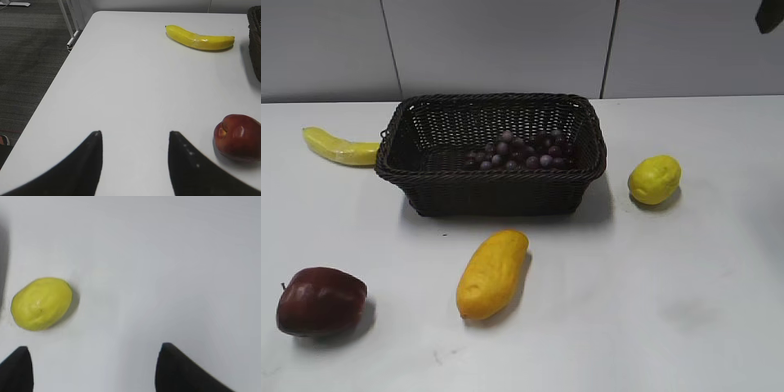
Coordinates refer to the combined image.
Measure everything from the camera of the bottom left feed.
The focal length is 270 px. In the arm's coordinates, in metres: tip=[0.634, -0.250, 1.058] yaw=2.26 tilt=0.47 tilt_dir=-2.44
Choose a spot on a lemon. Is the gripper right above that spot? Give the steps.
Lemon: pixel (40, 304)
Spot straight below the gripper: (93, 336)
Offset right in the picture ≈ -0.062 m
Offset up in the picture ≈ 0.042 m
Picture right, in the arm's axes = (cos(yaw), sin(yaw)) = (cos(2.26), sin(2.26)) = (-0.636, 0.772)
Picture up, in the arm's axes = (-sin(yaw), cos(yaw)) = (-0.772, -0.636)
Move = offset right × picture right + offset up × picture up = -0.062 × (-0.636, 0.772) + 0.042 × (-0.772, -0.636) = (0.007, -0.075) m
Target = tip + move = (0.634, -0.250) + (0.007, -0.075) = (0.641, -0.325) m
Distance to move = √(0.007² + (-0.075)²) = 0.075 m
Lined up (within 0.02 m)? 0.075 ≥ 0.02, so no
